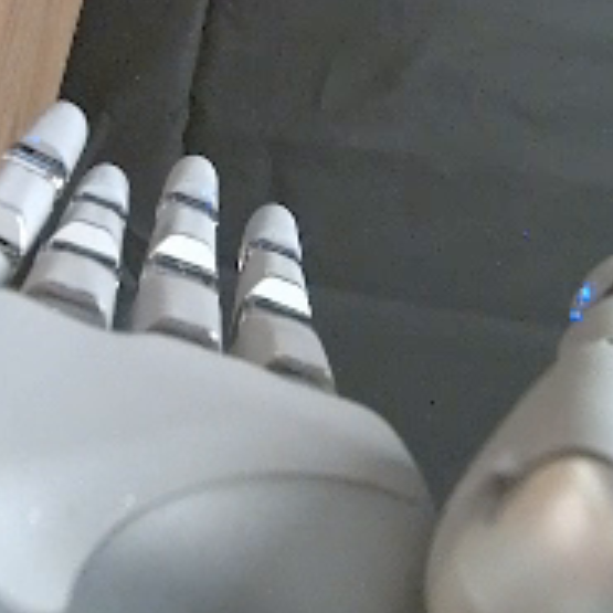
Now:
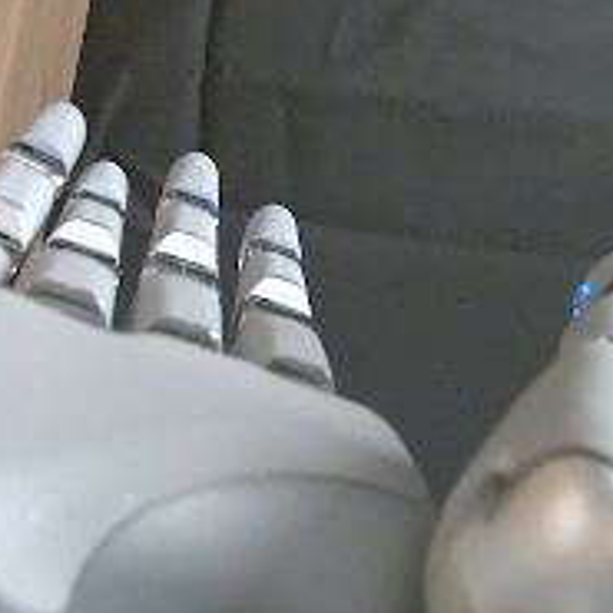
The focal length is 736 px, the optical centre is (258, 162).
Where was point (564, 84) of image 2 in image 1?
[560, 146]
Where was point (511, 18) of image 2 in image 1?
[506, 76]
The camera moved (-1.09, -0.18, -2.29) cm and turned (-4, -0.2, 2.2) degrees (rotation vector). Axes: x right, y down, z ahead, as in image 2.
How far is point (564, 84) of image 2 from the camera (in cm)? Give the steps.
Same point in image 1: (560, 146)
Lens distortion: small, but non-square pixels can throw off triangulation
Depth by eye ≈ 57.2 cm
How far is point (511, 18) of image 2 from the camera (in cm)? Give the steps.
Same point in image 1: (506, 76)
Lens distortion: small, but non-square pixels can throw off triangulation
Depth by eye ≈ 56.5 cm
